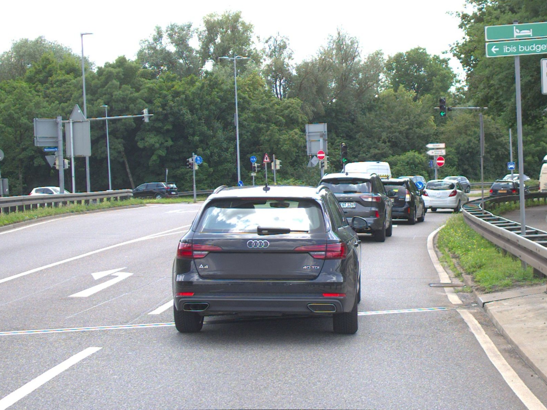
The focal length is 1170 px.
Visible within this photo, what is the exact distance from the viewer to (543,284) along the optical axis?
14876mm

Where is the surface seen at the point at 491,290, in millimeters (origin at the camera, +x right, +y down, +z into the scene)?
(2776, 1088, 14925)

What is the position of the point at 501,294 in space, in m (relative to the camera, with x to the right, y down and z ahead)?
(2.81, 1.10, 14.47)

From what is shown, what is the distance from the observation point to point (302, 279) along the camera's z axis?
10210mm

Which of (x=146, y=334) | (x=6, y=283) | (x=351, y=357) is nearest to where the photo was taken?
(x=351, y=357)

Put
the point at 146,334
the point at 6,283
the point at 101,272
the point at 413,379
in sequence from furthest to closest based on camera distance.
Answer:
the point at 101,272, the point at 6,283, the point at 146,334, the point at 413,379

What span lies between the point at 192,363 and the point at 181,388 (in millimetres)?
1502

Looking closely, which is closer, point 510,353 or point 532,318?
point 510,353

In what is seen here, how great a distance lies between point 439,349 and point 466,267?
8856mm

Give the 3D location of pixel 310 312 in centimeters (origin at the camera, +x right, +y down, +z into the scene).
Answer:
(32, 93, 1021)

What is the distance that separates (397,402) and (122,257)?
1494 centimetres

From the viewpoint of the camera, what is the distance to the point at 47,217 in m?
38.1

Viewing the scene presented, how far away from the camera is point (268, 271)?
10336mm

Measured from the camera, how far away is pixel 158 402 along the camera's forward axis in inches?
312

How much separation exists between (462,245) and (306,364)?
13951 mm

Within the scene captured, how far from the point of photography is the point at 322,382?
29.0 feet

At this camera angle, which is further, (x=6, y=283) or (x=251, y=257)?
(x=6, y=283)

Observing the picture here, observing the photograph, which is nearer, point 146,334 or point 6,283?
point 146,334

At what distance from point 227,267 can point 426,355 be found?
1.92 meters

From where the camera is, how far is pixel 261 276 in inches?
409

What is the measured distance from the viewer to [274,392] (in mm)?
8408

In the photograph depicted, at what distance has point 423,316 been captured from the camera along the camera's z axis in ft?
43.0

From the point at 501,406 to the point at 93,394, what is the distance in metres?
2.84
